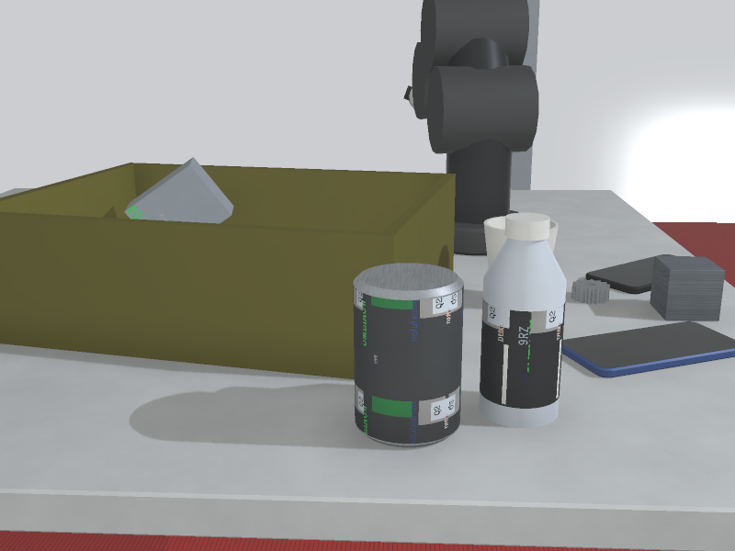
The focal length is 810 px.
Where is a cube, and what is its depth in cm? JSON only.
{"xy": [686, 288], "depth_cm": 76.5}
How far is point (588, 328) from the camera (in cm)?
75.8
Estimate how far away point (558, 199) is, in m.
1.36
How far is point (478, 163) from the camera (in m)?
1.01
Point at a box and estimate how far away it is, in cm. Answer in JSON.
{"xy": [183, 198], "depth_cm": 88.0}
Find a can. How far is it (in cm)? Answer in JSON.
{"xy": [408, 353], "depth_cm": 51.5}
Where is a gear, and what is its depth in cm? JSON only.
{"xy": [590, 291], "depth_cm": 82.1}
